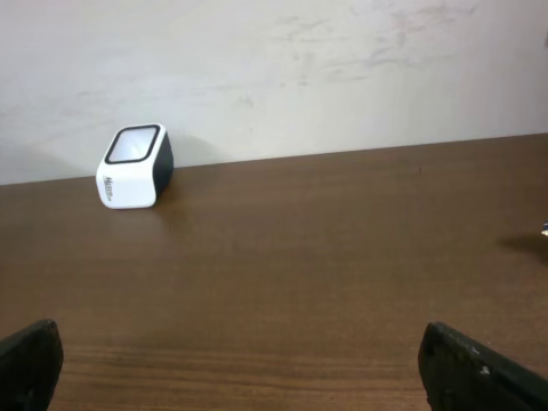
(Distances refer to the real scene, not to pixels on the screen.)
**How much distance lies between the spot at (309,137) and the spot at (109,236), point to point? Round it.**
14 inches.

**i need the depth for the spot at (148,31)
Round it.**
21 inches.

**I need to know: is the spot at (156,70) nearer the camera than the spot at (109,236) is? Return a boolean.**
False

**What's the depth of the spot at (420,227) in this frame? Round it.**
16 inches.

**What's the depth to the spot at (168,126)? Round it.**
24 inches.

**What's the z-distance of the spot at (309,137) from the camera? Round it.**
24 inches.

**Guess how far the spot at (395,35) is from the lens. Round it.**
21 inches.

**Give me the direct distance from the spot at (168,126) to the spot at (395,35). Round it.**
15 inches.

